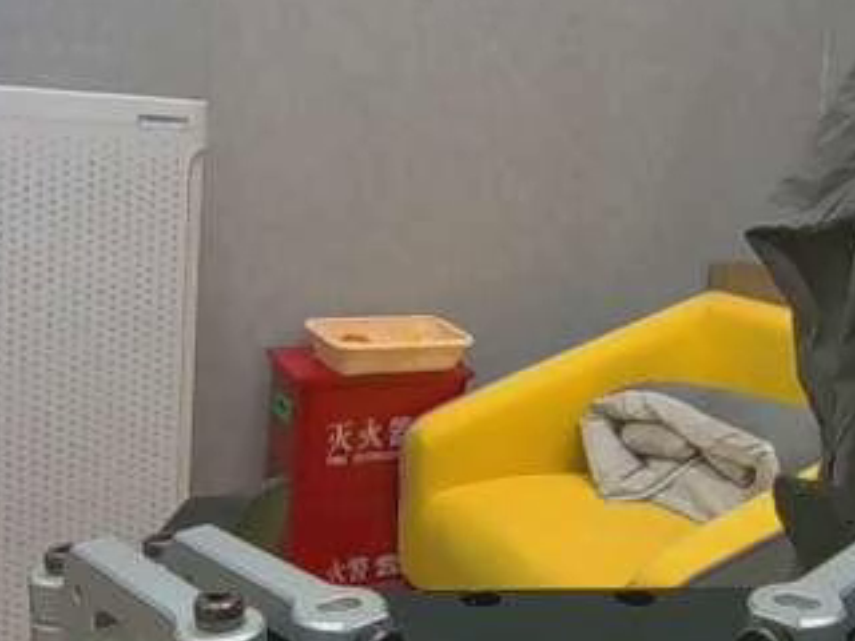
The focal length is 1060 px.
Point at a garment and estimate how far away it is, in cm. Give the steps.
Pixel: (655, 450)
Edges: (665, 507), (690, 405)
Apparent size = √((690 − 665)² + (507 − 405)²) = 105 px
Real size ≈ 14.7 cm
Distance from the camera = focal length × real size ÷ apparent size = 1060 × 14.7 ÷ 105 = 148.4 cm
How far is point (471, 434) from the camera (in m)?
1.554
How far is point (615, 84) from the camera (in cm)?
202.7
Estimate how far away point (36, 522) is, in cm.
130.2
